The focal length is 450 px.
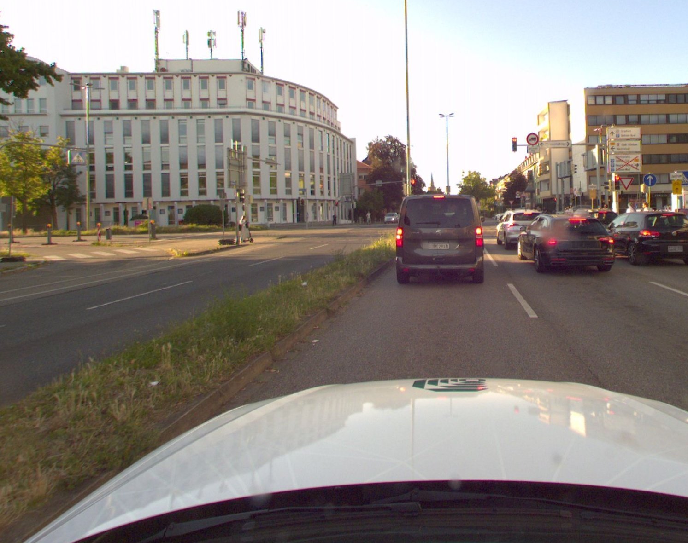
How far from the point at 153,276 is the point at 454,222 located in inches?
351

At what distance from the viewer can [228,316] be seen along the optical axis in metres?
5.78

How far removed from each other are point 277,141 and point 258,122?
3644mm

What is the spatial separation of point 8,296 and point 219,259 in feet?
24.5

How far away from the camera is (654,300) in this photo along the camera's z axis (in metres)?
6.63

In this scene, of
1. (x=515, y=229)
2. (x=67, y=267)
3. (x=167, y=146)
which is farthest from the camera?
(x=167, y=146)

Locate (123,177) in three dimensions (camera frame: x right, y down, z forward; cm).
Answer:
(-2859, -1301, 6745)

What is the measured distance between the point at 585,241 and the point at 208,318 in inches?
301

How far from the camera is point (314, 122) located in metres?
71.4

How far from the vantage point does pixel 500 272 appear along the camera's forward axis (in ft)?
34.5

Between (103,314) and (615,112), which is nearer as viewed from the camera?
(103,314)

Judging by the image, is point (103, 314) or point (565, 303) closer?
point (565, 303)

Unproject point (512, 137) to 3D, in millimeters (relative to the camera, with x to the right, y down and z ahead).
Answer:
(9730, -7584, 23724)

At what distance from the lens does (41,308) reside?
9816 millimetres

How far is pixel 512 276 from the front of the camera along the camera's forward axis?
977cm

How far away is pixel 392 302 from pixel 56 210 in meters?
71.0

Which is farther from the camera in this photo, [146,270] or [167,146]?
[167,146]

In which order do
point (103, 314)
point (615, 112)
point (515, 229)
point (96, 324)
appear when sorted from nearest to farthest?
point (96, 324)
point (103, 314)
point (515, 229)
point (615, 112)

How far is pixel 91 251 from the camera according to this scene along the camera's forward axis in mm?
30844

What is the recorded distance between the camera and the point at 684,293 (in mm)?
6832

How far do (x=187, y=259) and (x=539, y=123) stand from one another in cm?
6675

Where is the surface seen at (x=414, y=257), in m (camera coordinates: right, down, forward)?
(1.47, -0.29, 8.96)

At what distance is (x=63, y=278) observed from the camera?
1612 centimetres
